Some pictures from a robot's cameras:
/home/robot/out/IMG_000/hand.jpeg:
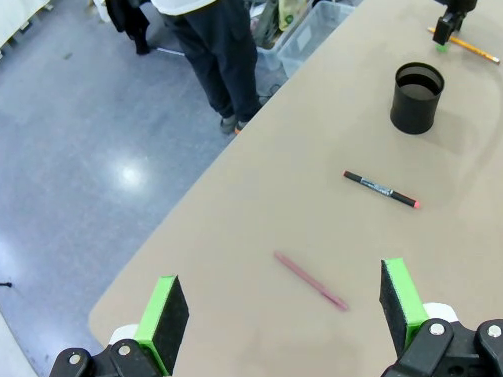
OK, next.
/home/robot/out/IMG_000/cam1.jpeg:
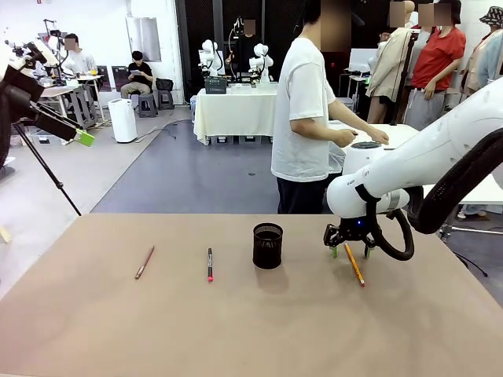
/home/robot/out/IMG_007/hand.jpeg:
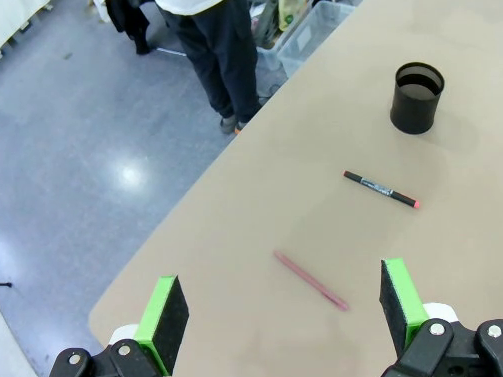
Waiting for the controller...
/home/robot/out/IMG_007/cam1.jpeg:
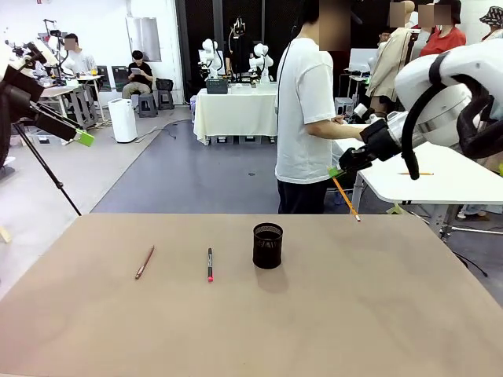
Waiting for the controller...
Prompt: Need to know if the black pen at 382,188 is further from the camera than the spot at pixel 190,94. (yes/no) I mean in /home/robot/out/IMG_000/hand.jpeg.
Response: No

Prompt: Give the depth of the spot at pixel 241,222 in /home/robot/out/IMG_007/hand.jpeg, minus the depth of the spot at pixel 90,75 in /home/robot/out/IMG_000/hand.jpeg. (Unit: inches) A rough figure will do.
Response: -70 inches

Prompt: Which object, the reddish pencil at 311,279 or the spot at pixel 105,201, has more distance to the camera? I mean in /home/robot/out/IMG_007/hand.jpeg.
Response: The spot at pixel 105,201

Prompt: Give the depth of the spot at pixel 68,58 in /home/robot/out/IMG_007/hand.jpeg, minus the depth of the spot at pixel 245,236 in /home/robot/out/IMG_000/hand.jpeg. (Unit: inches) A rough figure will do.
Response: 79 inches

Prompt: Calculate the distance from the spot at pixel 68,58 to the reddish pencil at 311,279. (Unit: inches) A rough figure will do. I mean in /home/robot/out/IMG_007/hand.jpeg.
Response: Approximately 113 inches

